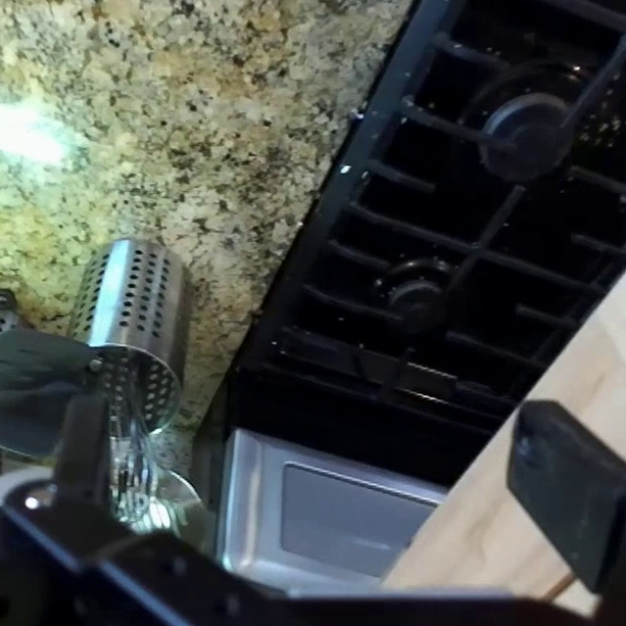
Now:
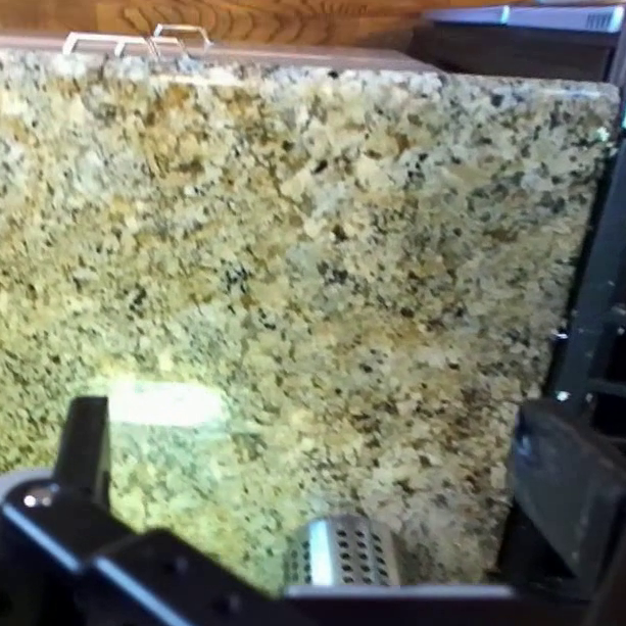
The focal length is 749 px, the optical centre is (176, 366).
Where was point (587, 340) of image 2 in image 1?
[377, 123]
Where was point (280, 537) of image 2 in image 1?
[86, 249]
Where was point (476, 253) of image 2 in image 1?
[309, 18]
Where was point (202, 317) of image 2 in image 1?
[52, 17]
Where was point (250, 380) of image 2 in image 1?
[86, 93]
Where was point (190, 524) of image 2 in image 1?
[7, 221]
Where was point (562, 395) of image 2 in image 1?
[345, 168]
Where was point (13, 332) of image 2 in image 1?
out of view
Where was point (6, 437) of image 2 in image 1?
out of view
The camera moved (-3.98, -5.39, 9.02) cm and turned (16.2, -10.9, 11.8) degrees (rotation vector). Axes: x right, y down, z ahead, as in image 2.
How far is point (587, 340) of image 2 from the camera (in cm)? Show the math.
Match in image 1: (377, 123)
Lens distortion: small
Without the rotation = (377, 123) rotated by (-16.2, 10.9, -11.8) degrees = (488, 283)
Disparity in x = 488 - 587 = -99 px
Pixels from centre = 488 - 176 = 312 px
Depth = (focal length * move right - pixels from centre * move ahead) / disparity = (749 * (-3.98) - 312 * 9.02) / (-99) = (-2981.02 - 2814.24) / (-99) = -5795.26 / (-99) = 58.5 cm
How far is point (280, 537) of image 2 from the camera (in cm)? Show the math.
Match in image 1: (86, 249)
Lens distortion: small
Without the rotation = (86, 249) rotated by (-16.2, 10.9, -11.8) degrees = (229, 467)
Disparity in y = 467 - 537 = -70 px
Pixels from centre = 467 - 366 = 101 px
Depth = (focal length * move down - pixels from centre * move ahead) / disparity = (749 * (-5.39) - 101 * 9.02) / (-70) = (-4037.11 - 911.02) / (-70) = -4948.13 / (-70) = 70.7 cm
